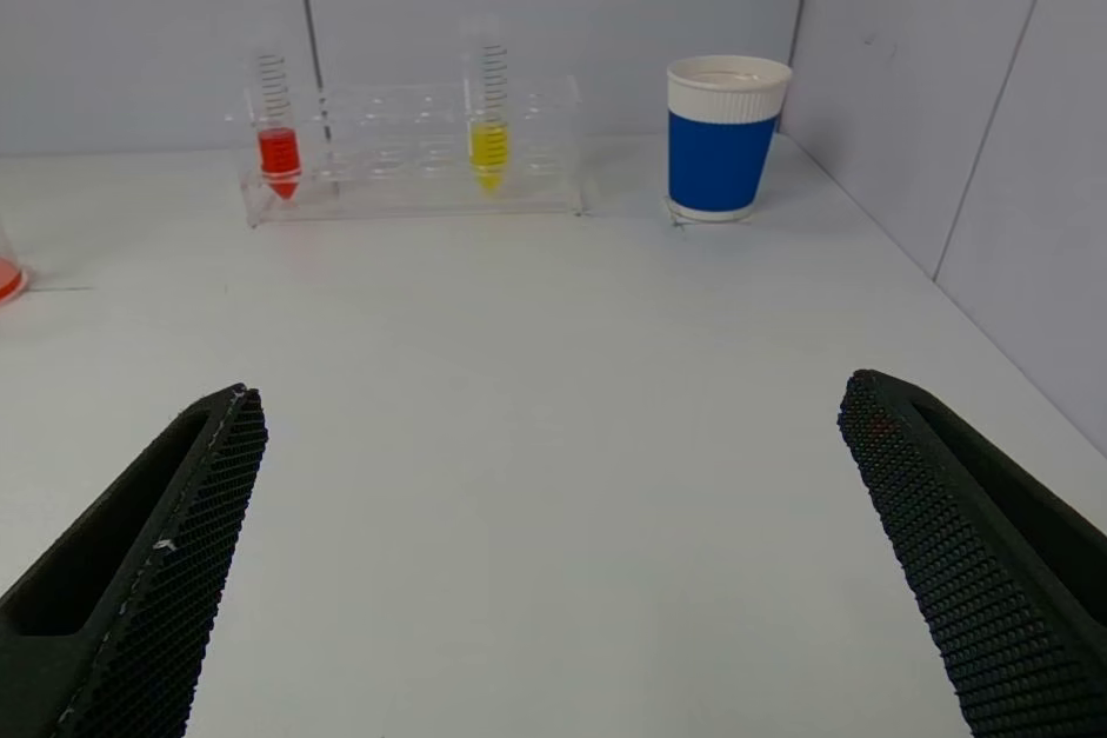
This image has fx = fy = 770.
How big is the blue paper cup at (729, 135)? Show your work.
Physical size ≈ 11.0 cm
Opposite edges: (729, 55), (729, 220)
Size in the image = 220 - 55 = 165 px
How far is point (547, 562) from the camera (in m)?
0.287
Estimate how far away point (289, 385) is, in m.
0.383
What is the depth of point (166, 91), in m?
0.655
